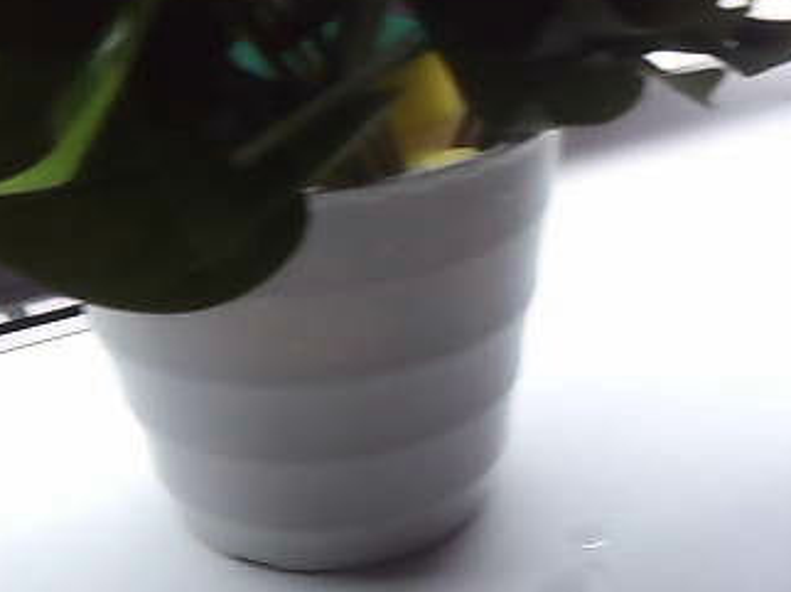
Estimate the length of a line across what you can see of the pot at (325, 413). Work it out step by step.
True span ≈ 12.2 cm
Edge pixels: (154, 464), (530, 298)
Span in pixels = √((530 − 154)² + (464 − 298)²) = 411 px
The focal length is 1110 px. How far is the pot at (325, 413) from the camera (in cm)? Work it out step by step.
Depth = focal length × true span ÷ span in pixels = 1110 × 12.2 ÷ 411 = 32.9 cm
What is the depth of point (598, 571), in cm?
33.6
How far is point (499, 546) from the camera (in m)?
0.349
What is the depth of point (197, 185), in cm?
18.8
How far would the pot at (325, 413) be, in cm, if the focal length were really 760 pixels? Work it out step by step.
Depth = focal length × true span ÷ span in pixels = 760 × 12.2 ÷ 411 = 22.6 cm
